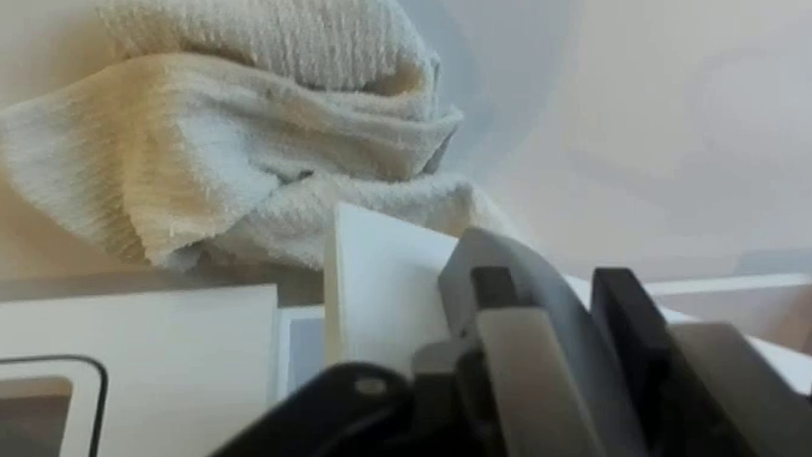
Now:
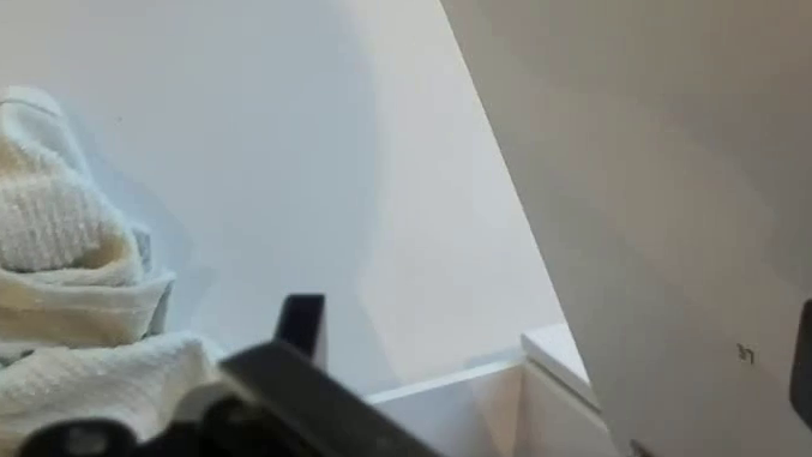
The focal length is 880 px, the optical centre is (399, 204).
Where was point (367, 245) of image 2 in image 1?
[671, 110]
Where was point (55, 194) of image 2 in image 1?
[361, 10]
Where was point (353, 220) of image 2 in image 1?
[662, 79]
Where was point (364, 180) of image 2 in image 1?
[685, 35]
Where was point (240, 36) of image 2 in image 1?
out of view
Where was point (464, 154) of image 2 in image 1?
out of view
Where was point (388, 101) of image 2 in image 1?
out of view
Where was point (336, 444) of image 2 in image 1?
on the gripper
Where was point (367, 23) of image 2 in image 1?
out of view
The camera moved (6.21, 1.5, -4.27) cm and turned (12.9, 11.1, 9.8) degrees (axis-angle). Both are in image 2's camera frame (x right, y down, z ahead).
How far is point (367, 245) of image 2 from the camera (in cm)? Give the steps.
Same point in image 1: (671, 110)
Lens distortion: small
With the camera's turn undone = (671, 110) rotated by (-12.9, -11.1, -9.8) degrees = (490, 279)
Shift in x = 490 - 367 = 123 px
Pixels from centre = 490 - 399 = 91 px
Depth = (focal length * move right - pixels from centre * move ahead) / shift = (880 * 6.21 - 91 * (-4.27)) / 123 = (5464.8 - (-388.57)) / 123 = 5853.37 / 123 = 47.6 cm
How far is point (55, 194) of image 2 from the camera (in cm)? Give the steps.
Same point in image 1: (361, 10)
Lens distortion: small
With the camera's turn undone = (361, 10) rotated by (-12.9, -11.1, -9.8) degrees = (173, 232)
Shift in x = 173 - 55 = 118 px
Pixels from centre = 173 - 399 = -226 px
Depth = (focal length * move right - pixels from centre * move ahead) / shift = (880 * 6.21 - (-226) * (-4.27)) / 118 = (5464.8 - 965.02) / 118 = 4499.78 / 118 = 38.1 cm
